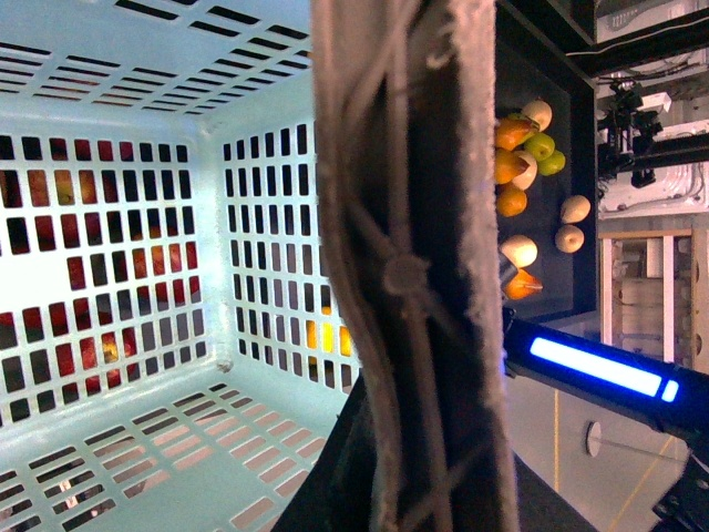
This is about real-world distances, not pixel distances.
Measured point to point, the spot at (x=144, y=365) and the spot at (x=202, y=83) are 19.9 centimeters apart.
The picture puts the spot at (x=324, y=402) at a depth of 30.2 centimeters.
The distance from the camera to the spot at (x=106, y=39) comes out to 17.7 centimeters.
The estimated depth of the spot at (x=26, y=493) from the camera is 24.2 centimeters.
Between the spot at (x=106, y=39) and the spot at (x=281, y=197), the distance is 13.8 centimeters.
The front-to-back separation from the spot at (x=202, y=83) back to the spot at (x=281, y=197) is 5.1 centimeters.
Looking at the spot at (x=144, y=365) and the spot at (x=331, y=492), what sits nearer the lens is the spot at (x=331, y=492).
